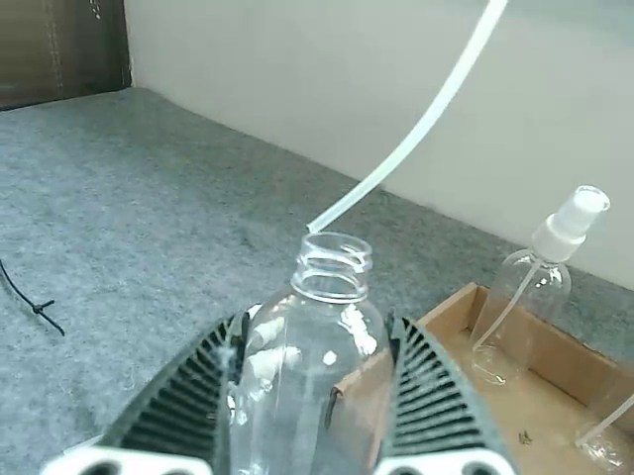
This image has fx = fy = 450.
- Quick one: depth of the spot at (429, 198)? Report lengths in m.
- 0.498 metres
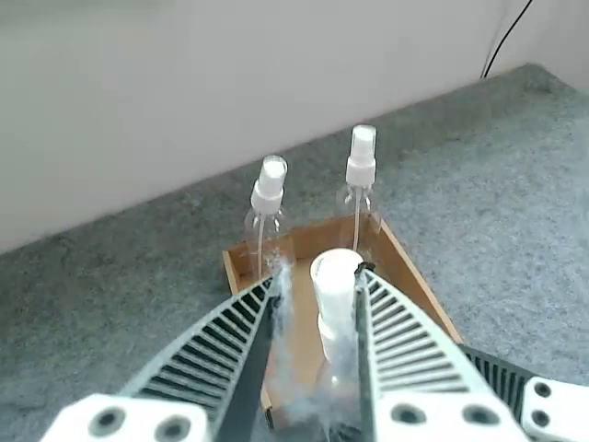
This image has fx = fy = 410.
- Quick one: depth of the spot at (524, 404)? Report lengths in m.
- 0.144 metres
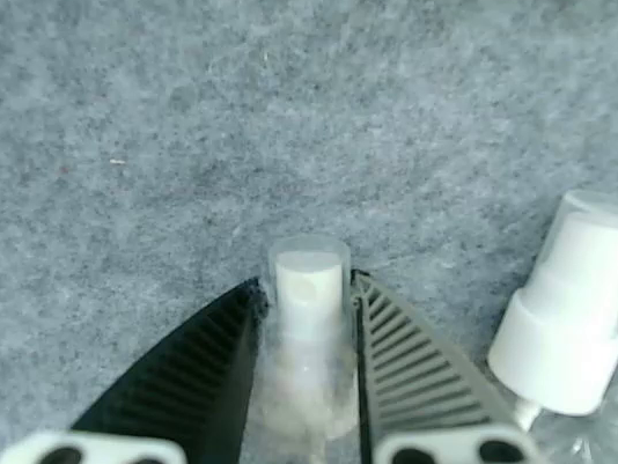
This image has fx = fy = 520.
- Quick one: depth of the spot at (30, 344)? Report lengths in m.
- 0.117 metres
